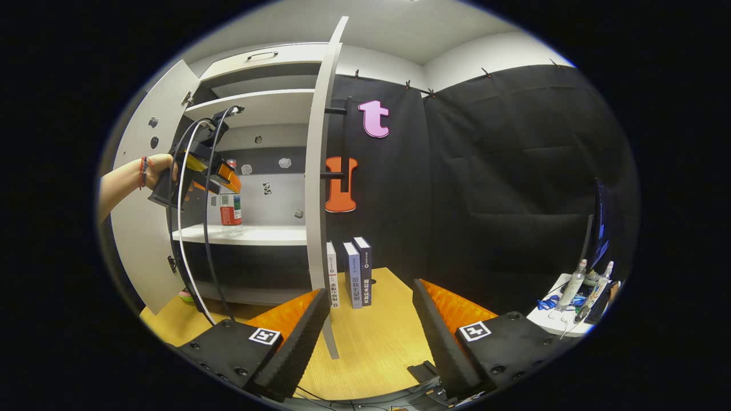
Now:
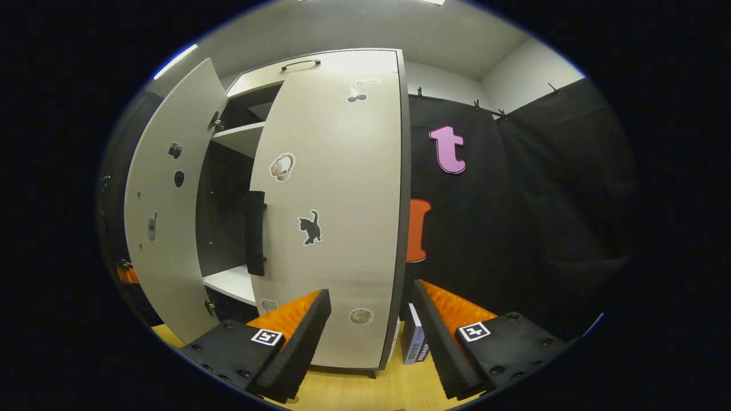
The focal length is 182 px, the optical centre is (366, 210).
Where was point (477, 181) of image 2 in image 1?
[399, 144]
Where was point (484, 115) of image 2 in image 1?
[412, 92]
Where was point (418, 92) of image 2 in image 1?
[355, 74]
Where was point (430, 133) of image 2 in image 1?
[360, 106]
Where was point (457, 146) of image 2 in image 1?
[382, 116]
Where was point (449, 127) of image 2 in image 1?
[377, 101]
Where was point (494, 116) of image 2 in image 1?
[423, 94]
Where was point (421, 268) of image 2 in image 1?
[353, 219]
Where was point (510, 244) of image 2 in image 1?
[435, 199]
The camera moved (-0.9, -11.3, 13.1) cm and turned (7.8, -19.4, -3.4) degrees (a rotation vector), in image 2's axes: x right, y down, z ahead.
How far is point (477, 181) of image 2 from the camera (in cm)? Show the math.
Match in image 1: (399, 144)
Lens distortion: too large to triangulate
Depth ≈ 75.6 cm
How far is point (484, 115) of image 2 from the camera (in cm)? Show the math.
Match in image 1: (412, 92)
Lens distortion: too large to triangulate
Depth ≈ 76.6 cm
